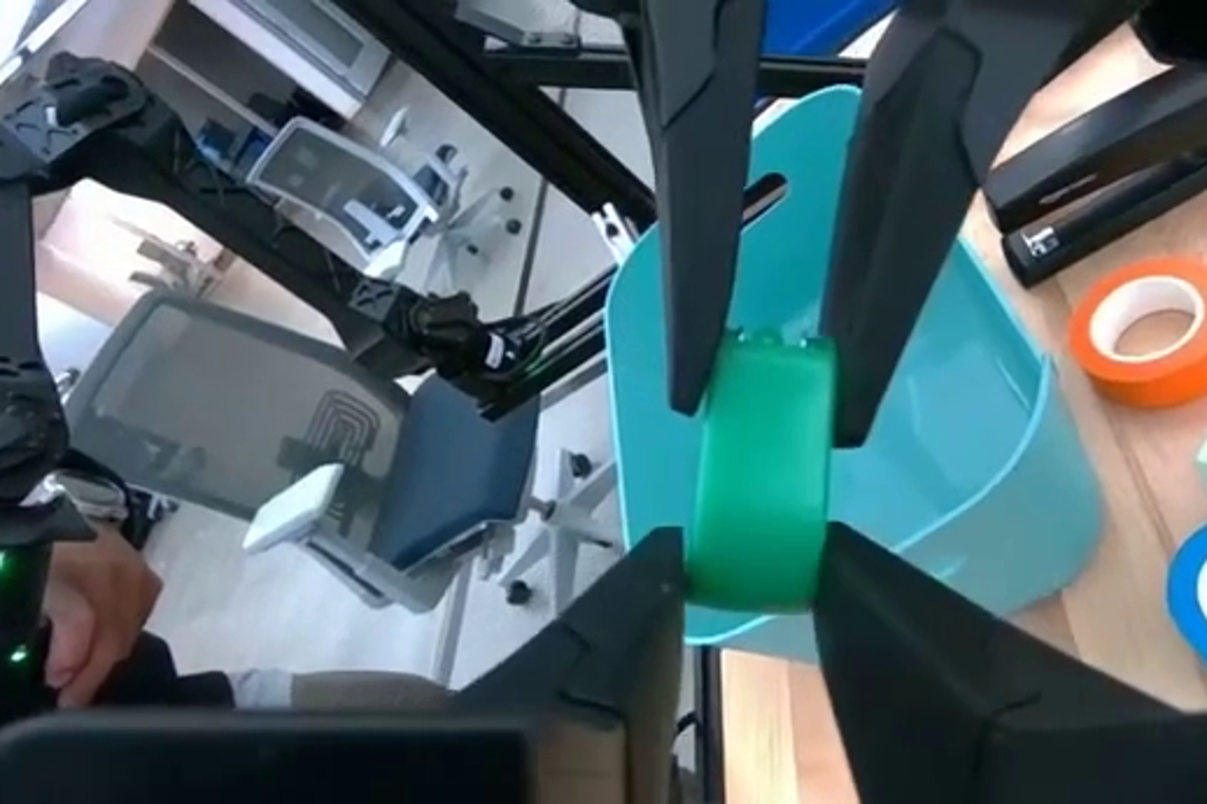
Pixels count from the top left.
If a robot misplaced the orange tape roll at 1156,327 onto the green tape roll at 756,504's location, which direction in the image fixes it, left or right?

right

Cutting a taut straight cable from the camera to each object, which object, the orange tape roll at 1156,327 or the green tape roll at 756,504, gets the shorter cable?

the green tape roll

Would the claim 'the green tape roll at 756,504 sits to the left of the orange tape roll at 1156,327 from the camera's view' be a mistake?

no

